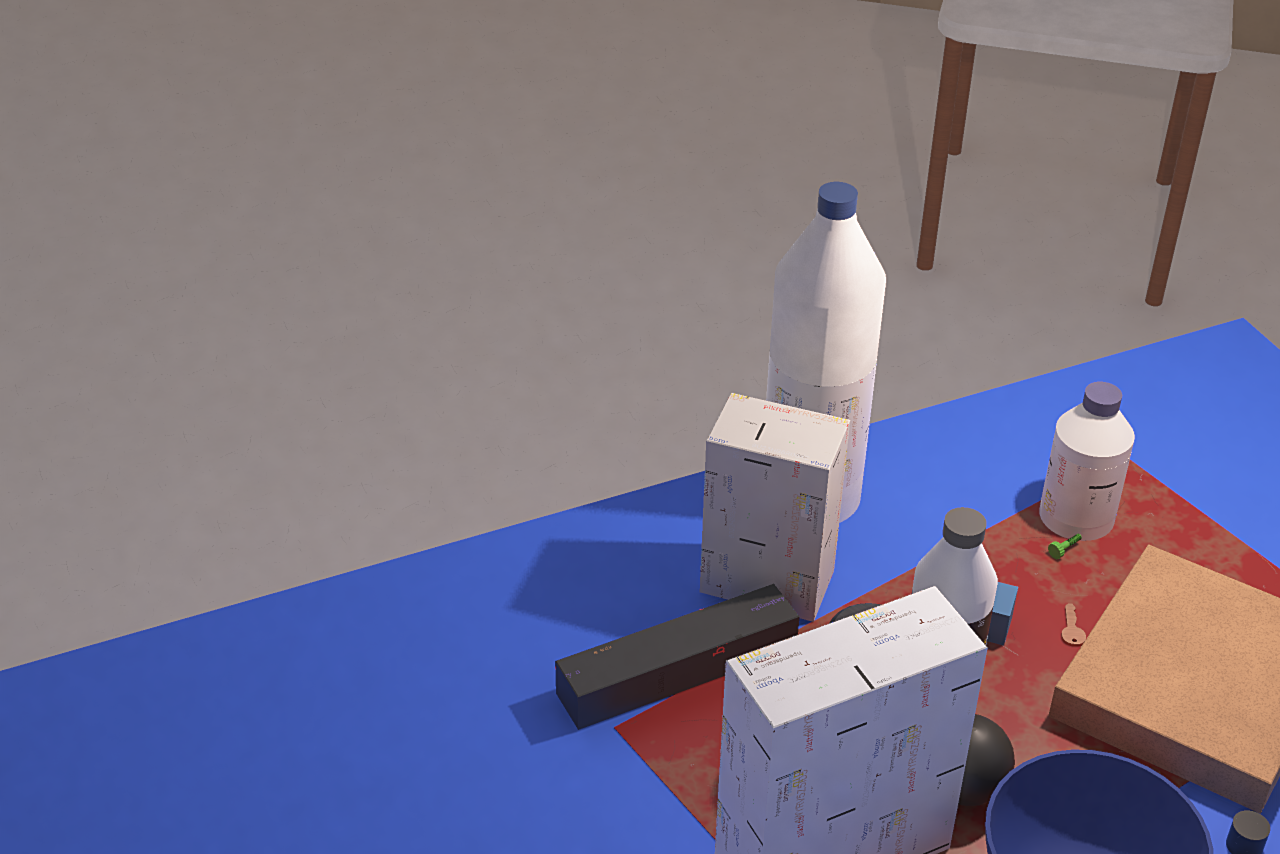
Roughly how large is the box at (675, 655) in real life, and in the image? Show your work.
Real size ≈ 19.8 cm
Opposite edges: (559, 697), (795, 612)
Size in the image = √((795 - 559)² + (697 - 612)²) = 251 px
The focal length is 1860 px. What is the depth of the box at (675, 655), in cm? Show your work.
Distance = focal length · real size / size in the image = 1860 · 19.8 / 251 = 146.7 cm
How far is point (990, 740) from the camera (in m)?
1.329
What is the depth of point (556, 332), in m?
2.991
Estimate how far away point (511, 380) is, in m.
2.895
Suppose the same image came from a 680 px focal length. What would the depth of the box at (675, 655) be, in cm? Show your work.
Distance = focal length · real size / size in the image = 680 · 19.8 / 251 = 53.6 cm
